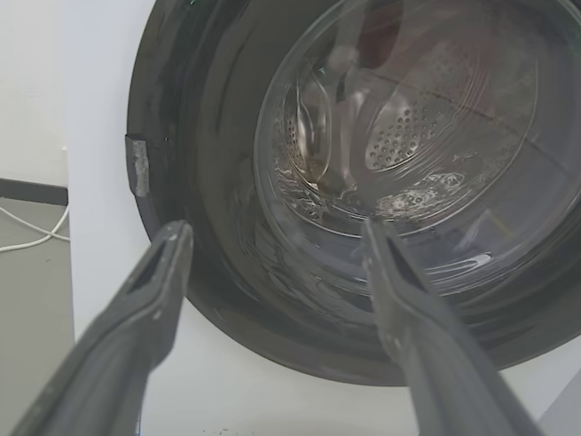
As far as I can tell, the spot at pixel <23, 367> is 69 centimetres from the camera.
In this image, the depth of the spot at pixel <577, 265> is roughly 42 centimetres.
The camera is separated from the spot at pixel <472, 0> by 34 centimetres.
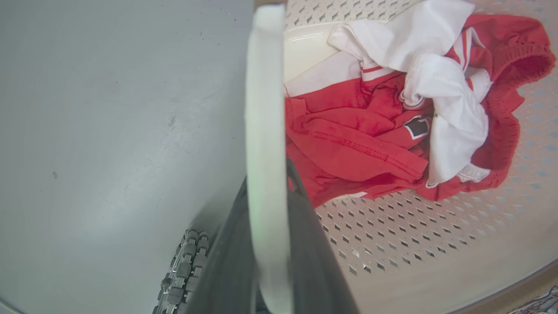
As far as I can tell, the spot at pixel <161, 36> is 39 centimetres from the camera.
In this image, the depth of the spot at pixel <123, 282> is roughly 44 centimetres.
The camera is separated from the spot at pixel <391, 133> by 23 centimetres.
